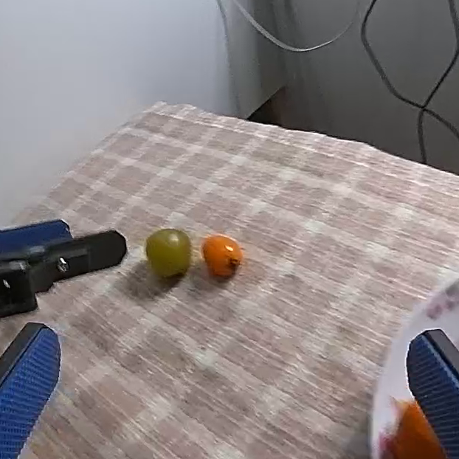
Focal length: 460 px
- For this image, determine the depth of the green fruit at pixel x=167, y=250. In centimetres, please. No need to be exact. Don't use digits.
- twenty-nine centimetres
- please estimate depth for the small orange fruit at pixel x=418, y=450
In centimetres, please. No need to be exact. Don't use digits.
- fourteen centimetres
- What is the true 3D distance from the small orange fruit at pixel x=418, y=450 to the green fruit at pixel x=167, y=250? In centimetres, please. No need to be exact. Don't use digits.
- twenty centimetres
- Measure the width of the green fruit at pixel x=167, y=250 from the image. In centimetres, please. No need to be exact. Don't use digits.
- three centimetres
